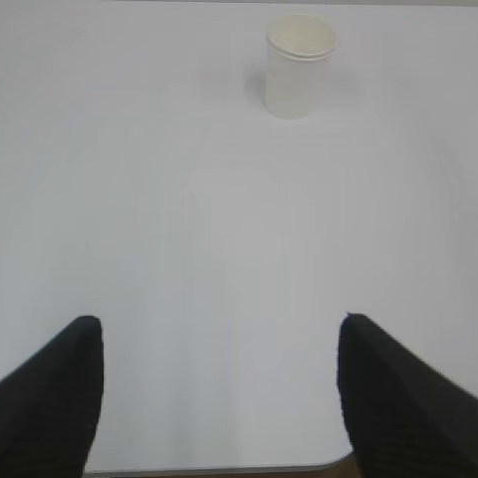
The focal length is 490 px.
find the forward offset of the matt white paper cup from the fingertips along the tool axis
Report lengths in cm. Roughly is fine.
42 cm
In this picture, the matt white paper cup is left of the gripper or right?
right
